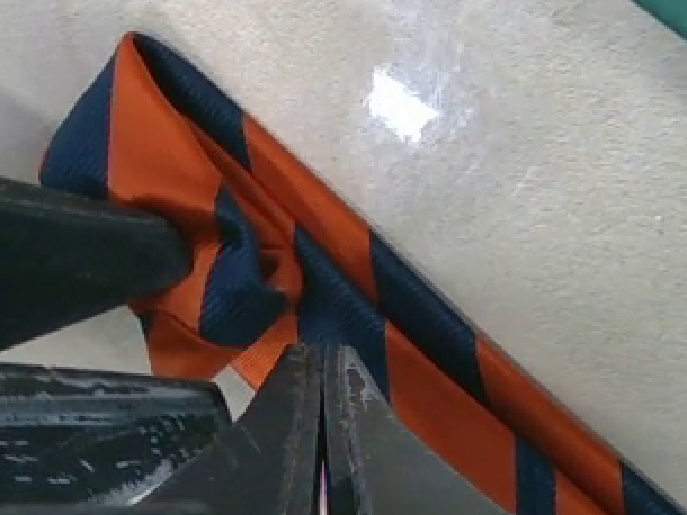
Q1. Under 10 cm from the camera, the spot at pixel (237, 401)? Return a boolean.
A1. false

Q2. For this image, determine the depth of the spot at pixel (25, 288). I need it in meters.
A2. 0.155

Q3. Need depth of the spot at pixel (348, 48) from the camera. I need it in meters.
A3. 0.163

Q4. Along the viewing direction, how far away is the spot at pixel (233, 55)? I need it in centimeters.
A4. 17.2

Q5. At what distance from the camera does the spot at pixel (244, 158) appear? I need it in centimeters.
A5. 17.4

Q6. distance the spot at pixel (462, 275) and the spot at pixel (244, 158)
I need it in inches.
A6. 1.9

